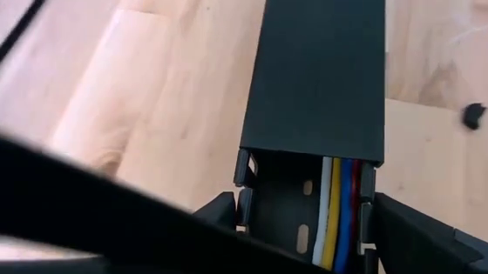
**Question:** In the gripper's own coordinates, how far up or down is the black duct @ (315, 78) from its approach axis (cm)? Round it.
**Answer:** 5 cm up.

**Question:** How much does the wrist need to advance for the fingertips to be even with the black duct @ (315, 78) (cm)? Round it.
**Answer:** 1 cm.

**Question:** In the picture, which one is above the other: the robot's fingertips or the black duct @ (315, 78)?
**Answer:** The black duct @ (315, 78).

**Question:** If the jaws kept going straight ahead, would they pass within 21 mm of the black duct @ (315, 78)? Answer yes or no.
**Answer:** No.

